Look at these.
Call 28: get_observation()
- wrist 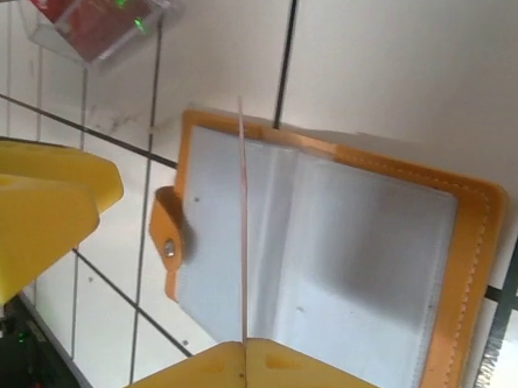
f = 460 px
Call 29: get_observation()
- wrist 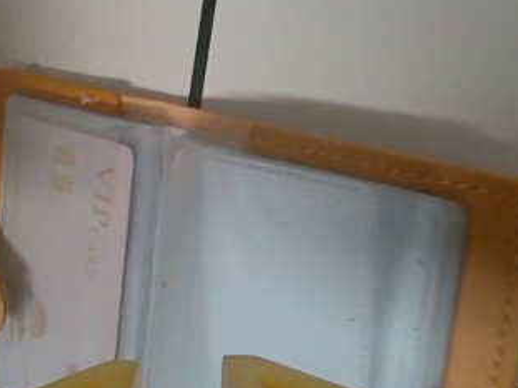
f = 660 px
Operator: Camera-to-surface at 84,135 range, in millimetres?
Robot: approx. 167 millimetres
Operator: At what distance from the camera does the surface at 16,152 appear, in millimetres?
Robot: approx. 186 millimetres
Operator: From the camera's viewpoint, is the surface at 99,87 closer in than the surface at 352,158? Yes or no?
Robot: no
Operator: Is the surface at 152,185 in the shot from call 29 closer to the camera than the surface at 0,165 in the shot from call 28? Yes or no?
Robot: yes
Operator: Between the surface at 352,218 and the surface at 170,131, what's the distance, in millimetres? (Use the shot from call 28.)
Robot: approx. 129 millimetres
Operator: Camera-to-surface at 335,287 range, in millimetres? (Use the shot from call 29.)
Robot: approx. 132 millimetres
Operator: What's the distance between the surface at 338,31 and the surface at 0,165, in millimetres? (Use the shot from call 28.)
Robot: approx. 138 millimetres
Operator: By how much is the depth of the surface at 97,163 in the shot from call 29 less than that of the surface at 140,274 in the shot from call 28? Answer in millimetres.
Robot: 124 millimetres
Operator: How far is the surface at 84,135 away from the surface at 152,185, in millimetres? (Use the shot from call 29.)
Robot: approx. 29 millimetres
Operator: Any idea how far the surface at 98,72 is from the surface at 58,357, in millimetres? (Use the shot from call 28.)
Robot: approx. 257 millimetres
